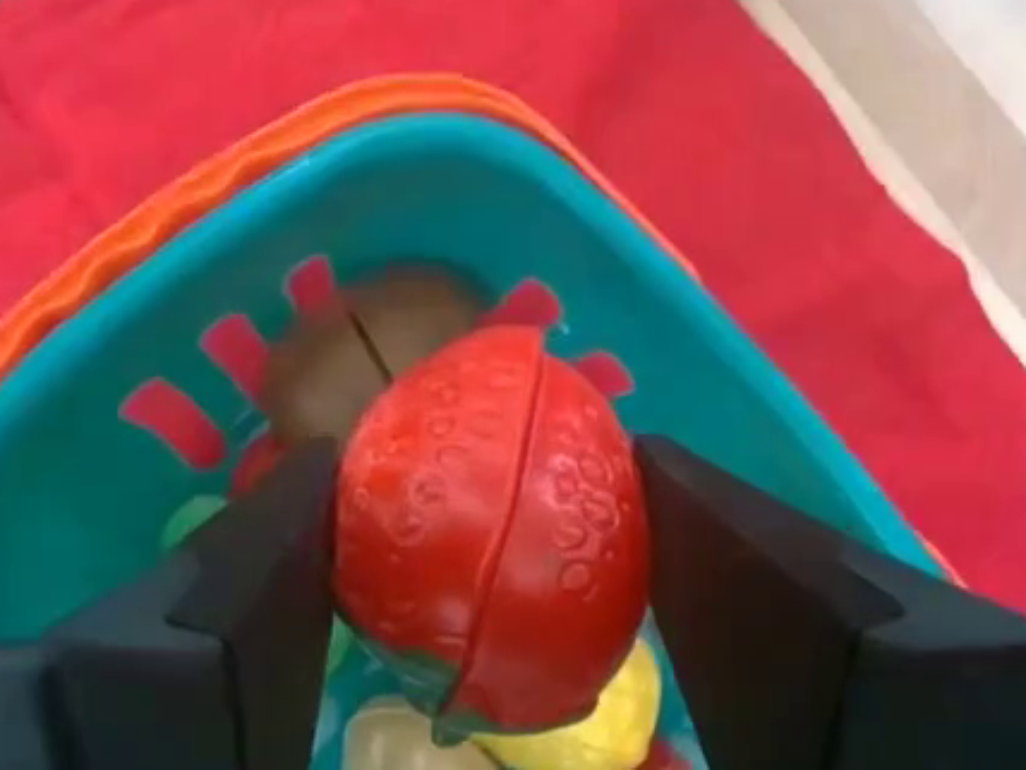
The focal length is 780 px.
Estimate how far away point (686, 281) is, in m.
0.163
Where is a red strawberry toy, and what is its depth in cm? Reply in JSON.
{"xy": [485, 519], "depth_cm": 8.2}
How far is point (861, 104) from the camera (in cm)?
28.4
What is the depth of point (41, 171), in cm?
24.9
